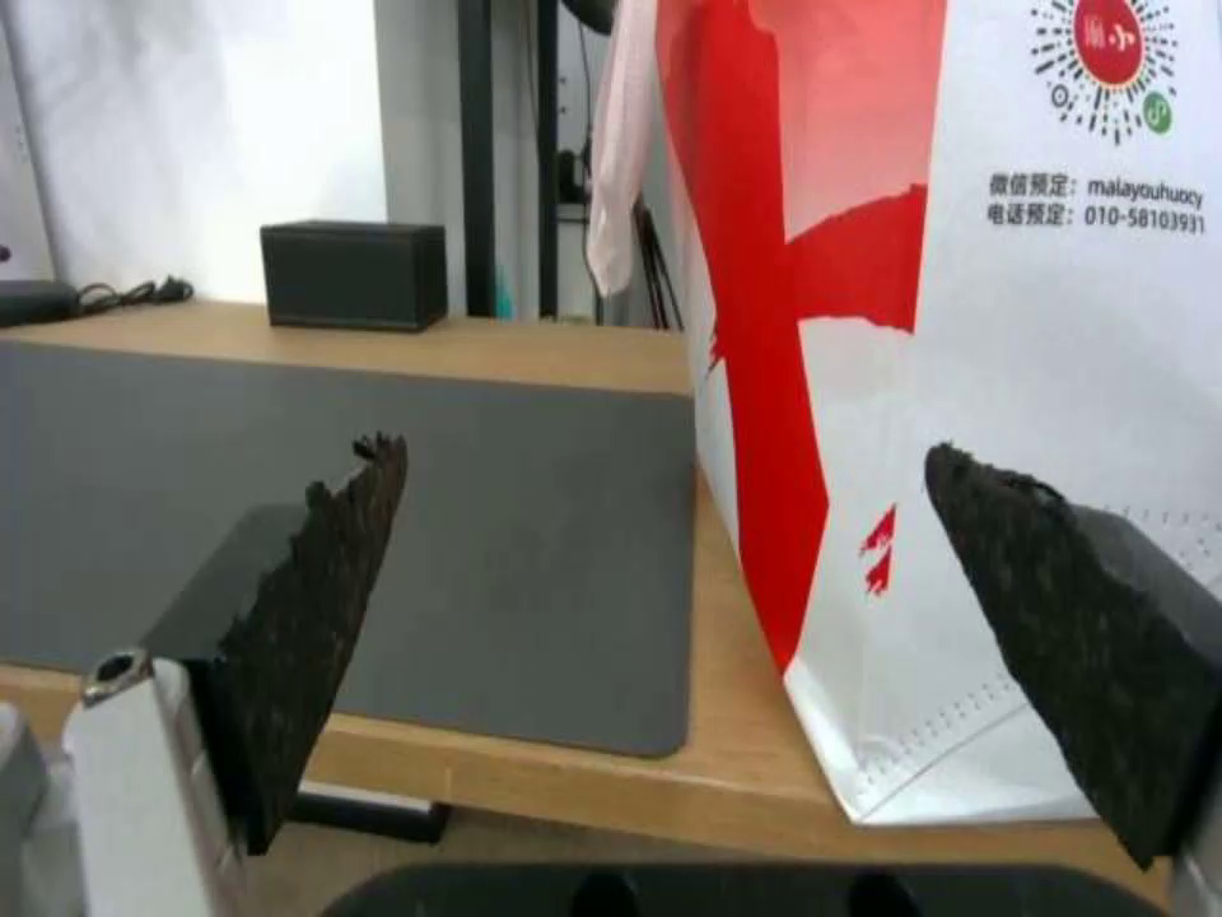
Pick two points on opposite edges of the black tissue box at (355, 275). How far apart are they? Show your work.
Physical size ≈ 22.7 cm
Edge pixels: (264, 271), (445, 279)
Size in pixels = sqrt((445 - 264)^2 + (279 - 271)^2) = 181 px
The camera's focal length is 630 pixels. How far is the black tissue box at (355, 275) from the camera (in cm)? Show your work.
Distance from the camera = focal length * physical size / size in pixels = 630 * 22.7 / 181 = 79.0 cm
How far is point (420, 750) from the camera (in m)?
0.271
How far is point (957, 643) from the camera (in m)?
0.222
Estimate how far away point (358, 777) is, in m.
0.280
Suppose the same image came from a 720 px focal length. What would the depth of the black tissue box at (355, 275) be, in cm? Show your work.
Distance from the camera = focal length * physical size / size in pixels = 720 * 22.7 / 181 = 90.3 cm
